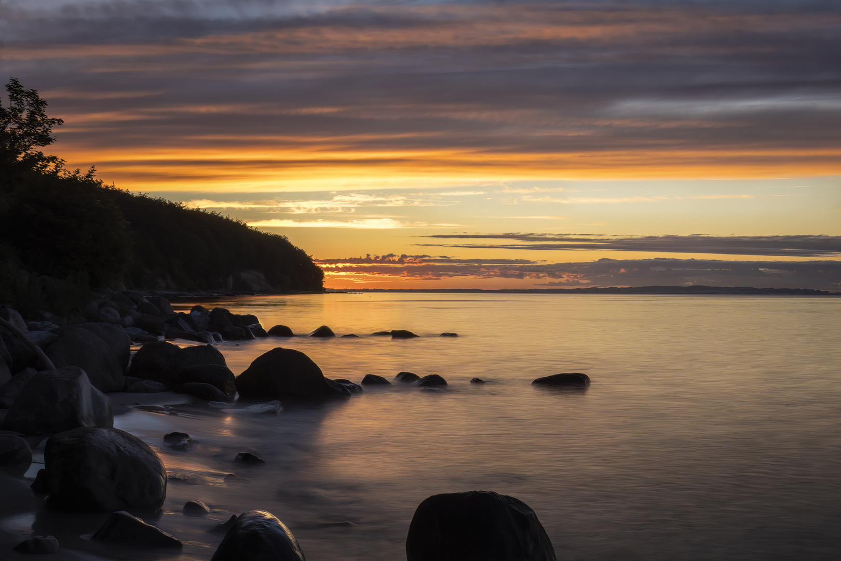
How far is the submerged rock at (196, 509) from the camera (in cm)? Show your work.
Opposite edges: (182, 507), (210, 510)
Real size ≈ 26.9 cm
Size in pixels = √((210 − 182)² + (510 − 507)²) = 28 px
Focal length ≈ 650 px
Depth = focal length × real size ÷ size in pixels = 650 × 26.9 ÷ 28 = 624.5 cm
